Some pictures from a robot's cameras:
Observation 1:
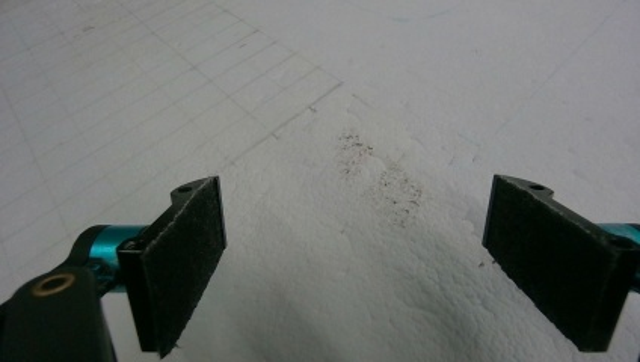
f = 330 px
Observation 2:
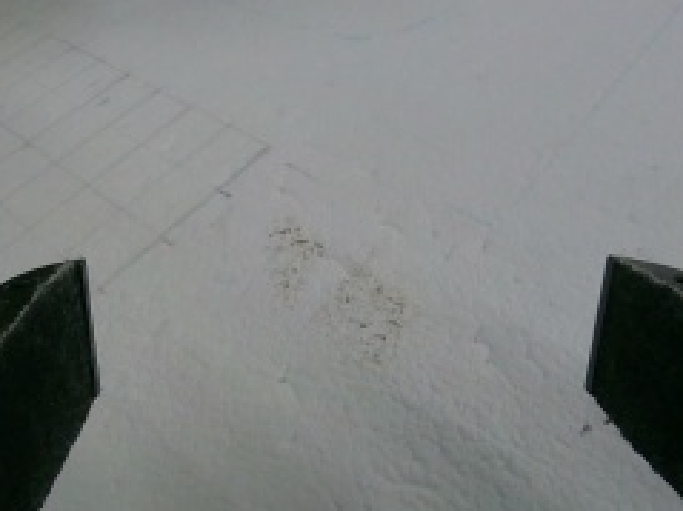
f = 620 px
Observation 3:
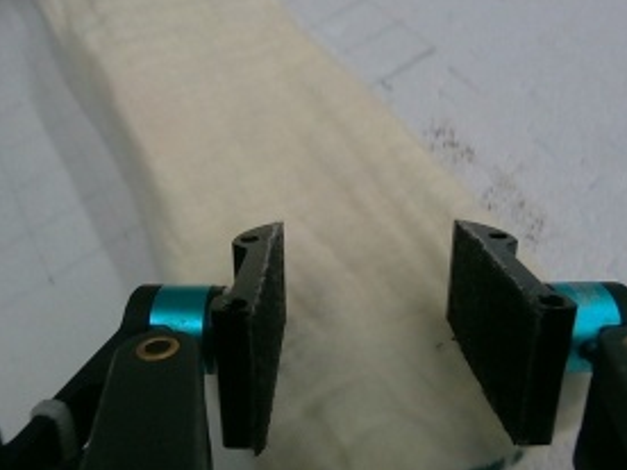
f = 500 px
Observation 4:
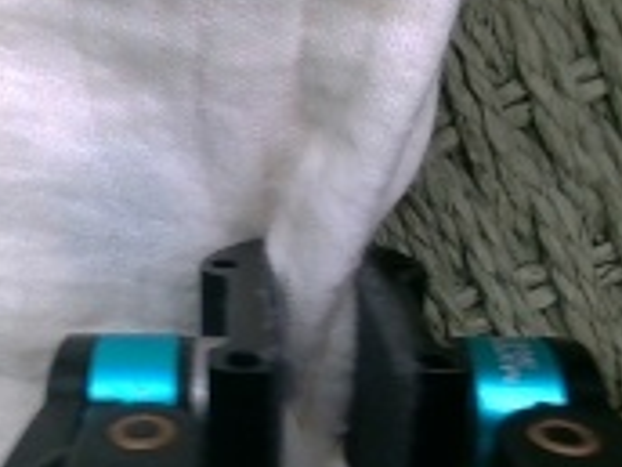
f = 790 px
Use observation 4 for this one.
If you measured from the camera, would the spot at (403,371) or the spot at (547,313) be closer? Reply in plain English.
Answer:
When the spot at (403,371) and the spot at (547,313) are compared by distance to the camera, the closer is the spot at (403,371).
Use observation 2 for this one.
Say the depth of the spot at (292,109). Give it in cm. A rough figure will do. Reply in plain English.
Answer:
The z-distance from the camera to the spot at (292,109) is 22 centimeters.
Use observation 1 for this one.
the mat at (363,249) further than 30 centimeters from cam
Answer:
No.
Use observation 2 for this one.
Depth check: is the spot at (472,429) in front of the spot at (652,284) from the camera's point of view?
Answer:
No.
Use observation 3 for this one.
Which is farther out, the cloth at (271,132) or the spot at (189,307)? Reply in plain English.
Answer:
Checking the cloth at (271,132) against the spot at (189,307), the farther from the camera turns out to be the cloth at (271,132).
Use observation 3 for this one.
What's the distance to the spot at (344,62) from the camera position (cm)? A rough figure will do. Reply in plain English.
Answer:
The photo places the spot at (344,62) at a depth of 17 centimeters.
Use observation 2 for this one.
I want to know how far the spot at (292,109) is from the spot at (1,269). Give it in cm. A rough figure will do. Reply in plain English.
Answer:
From the spot at (292,109) to the spot at (1,269) it is 11 centimeters.
